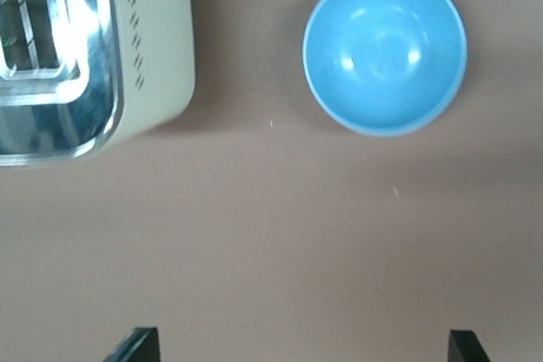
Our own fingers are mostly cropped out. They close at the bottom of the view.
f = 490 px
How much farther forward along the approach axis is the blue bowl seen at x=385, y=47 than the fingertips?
About 11.6 in, forward only.
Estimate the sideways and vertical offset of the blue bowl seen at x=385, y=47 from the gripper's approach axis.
Move 2.2 in right and 6.0 in up.
